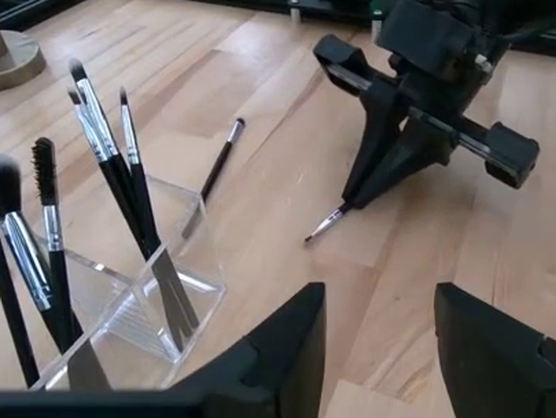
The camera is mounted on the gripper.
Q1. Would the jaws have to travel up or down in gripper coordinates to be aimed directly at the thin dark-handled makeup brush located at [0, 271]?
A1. Down

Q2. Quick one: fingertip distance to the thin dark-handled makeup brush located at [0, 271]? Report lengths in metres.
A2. Approximately 0.182 meters

